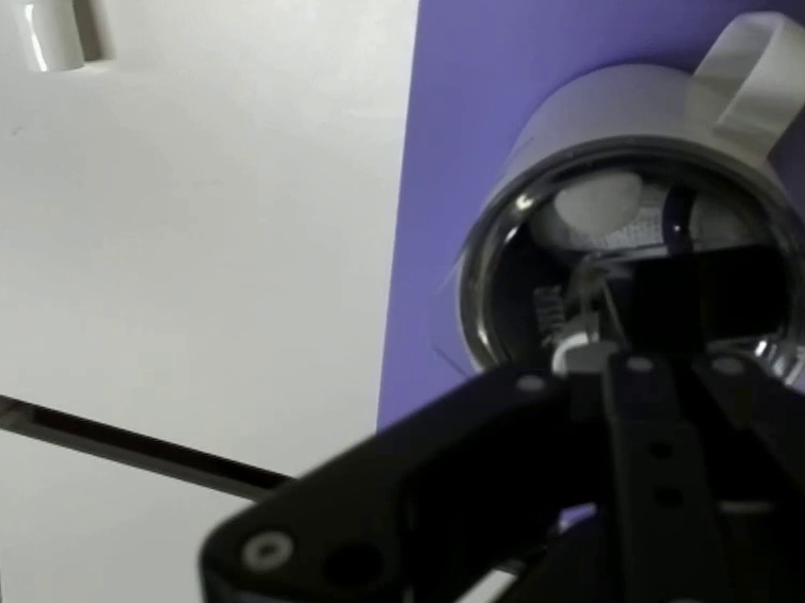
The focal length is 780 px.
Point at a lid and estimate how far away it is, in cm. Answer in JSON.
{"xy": [43, 18], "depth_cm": 26.3}
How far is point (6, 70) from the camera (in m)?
0.293
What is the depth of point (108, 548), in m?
0.386
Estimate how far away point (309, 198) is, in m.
0.294
